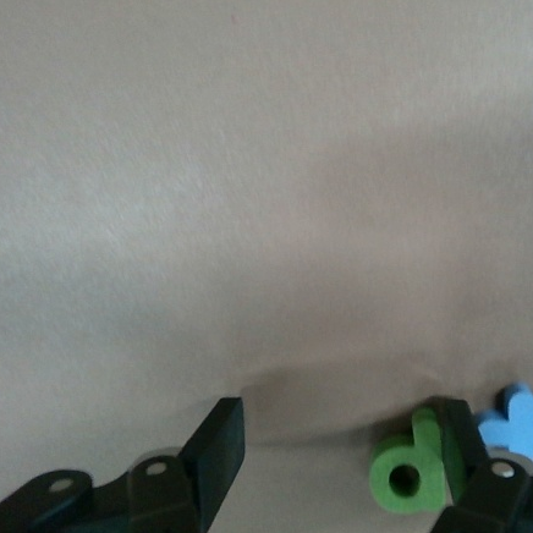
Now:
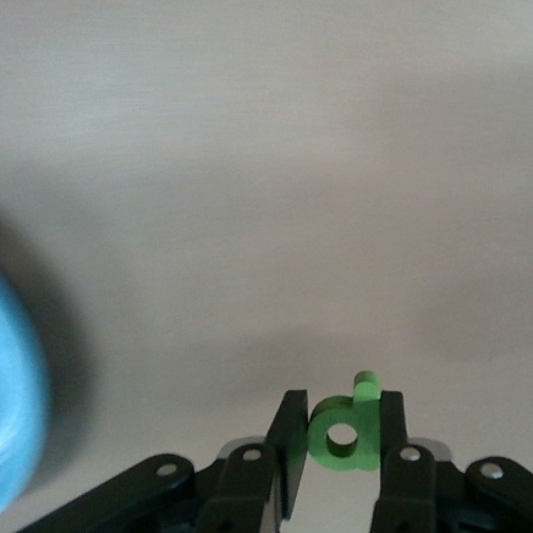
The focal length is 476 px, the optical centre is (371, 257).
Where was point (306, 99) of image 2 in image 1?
[78, 216]
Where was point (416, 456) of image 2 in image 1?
on the gripper
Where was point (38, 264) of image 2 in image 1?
out of view
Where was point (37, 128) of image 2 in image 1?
out of view
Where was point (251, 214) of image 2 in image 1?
[32, 368]
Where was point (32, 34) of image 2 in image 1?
out of view
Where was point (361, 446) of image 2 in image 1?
moved
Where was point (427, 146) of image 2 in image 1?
[240, 256]
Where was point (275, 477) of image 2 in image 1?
on the gripper
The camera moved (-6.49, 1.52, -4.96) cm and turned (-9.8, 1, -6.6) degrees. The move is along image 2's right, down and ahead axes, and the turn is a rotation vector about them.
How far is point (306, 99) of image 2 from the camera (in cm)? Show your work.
In image 1: (78, 216)
Lens distortion: small
With the camera's turn undone = (78, 216) rotated by (9.8, -1, 6.6) degrees = (67, 95)
Disparity in x = 67 − 306 = -239 px
Pixels from centre = 67 − 371 = -304 px
Depth = (focal length × move right − pixels from centre × move ahead) ÷ disparity = (476 × (-6.49) − (-304) × (-4.96)) ÷ (-239) = (-3089.24 − 1507.84) ÷ (-239) = -4597.08 ÷ (-239) = 19.2 cm
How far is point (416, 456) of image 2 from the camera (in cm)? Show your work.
In image 1: it moves with the camera, so can't triangulate
Depth by eye ≈ 11.7 cm
